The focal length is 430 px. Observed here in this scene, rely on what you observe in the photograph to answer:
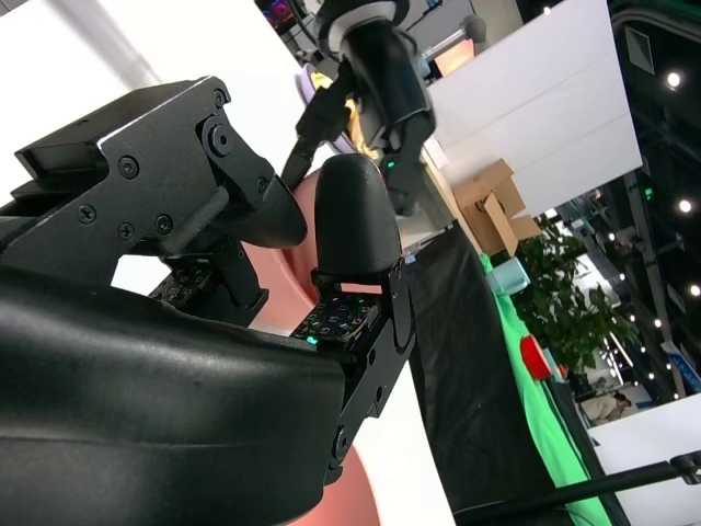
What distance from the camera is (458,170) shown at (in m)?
2.304

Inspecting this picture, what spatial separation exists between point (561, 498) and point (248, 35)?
892 millimetres

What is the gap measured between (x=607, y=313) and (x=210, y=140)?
409.3cm

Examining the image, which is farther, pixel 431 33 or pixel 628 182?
pixel 628 182

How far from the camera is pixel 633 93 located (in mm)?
4012

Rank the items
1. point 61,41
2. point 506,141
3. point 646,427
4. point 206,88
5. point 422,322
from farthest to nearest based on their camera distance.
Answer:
point 506,141 > point 646,427 > point 422,322 > point 61,41 > point 206,88

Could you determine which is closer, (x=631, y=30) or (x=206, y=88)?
(x=206, y=88)

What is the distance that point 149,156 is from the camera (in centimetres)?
7.5

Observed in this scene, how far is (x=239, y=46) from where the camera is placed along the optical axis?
58.5 cm

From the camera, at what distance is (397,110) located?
28.3 cm

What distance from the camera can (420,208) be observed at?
207.1cm

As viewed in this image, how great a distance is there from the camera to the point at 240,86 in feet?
1.681

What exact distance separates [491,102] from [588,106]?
521 mm

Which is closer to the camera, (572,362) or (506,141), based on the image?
(506,141)

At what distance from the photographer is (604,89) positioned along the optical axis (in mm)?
2137

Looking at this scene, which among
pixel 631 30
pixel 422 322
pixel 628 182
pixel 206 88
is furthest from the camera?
pixel 628 182

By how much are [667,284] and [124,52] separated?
18.222ft

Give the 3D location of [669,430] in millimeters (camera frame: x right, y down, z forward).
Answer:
(1223, 636, 1650)

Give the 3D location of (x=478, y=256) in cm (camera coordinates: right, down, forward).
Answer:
(32.9, -2.3, 114.1)

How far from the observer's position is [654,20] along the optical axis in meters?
3.160

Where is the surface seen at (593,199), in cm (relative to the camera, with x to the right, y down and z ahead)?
(250.7, -68.5, 448.7)

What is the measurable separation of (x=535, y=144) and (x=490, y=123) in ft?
0.945

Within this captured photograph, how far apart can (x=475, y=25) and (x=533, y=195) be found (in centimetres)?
96.9
